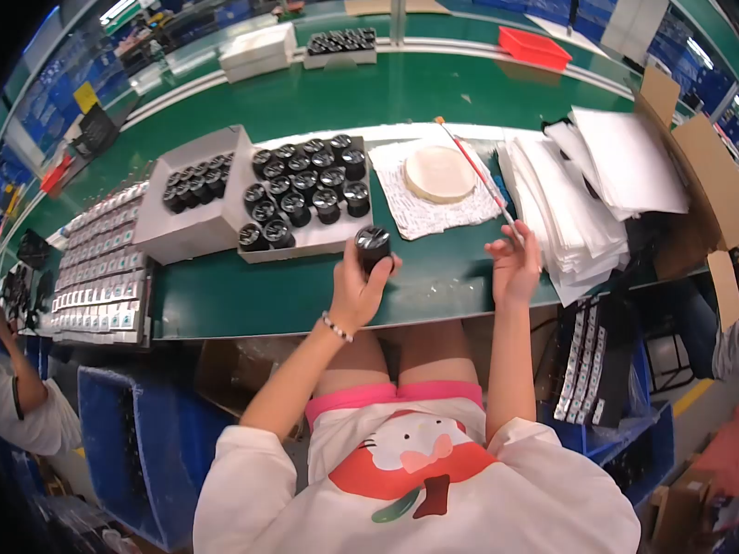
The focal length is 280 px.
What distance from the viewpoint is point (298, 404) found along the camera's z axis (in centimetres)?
30.9

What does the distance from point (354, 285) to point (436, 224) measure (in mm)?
190

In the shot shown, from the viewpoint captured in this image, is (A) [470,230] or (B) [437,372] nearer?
(A) [470,230]

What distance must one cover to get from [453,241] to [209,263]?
0.424 m

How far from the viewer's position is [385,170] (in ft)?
1.528

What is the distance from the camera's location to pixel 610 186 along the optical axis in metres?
0.285

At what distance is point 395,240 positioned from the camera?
0.417m

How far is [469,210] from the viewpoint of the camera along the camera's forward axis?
16.94 inches

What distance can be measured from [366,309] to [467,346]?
0.340 m

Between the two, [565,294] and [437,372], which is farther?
[437,372]

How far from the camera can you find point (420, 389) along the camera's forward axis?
50.7 centimetres

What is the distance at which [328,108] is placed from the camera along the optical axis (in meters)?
0.626

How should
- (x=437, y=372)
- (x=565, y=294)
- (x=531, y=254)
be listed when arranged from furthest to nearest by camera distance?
(x=437, y=372)
(x=565, y=294)
(x=531, y=254)

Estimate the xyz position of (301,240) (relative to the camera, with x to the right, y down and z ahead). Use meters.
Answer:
(-0.105, -0.057, 0.426)

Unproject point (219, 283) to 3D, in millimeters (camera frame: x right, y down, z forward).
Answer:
(-285, 11, 485)

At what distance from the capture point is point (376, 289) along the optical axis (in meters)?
0.303

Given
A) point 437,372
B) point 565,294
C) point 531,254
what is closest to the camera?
point 531,254

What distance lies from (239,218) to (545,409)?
939mm

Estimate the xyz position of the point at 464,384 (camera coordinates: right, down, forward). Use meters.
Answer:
(0.182, 0.211, 0.500)

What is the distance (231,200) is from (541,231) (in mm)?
464

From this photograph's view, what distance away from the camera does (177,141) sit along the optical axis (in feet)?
2.104

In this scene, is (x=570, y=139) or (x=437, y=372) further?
(x=437, y=372)

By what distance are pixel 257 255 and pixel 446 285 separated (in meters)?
0.282
